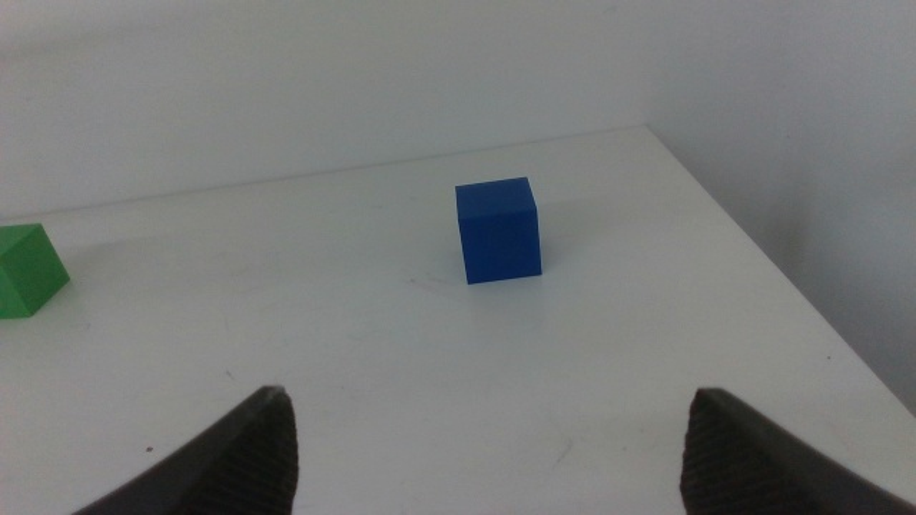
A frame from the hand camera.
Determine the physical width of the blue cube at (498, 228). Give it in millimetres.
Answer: 51 millimeters
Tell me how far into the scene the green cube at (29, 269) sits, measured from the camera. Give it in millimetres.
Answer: 469 millimeters
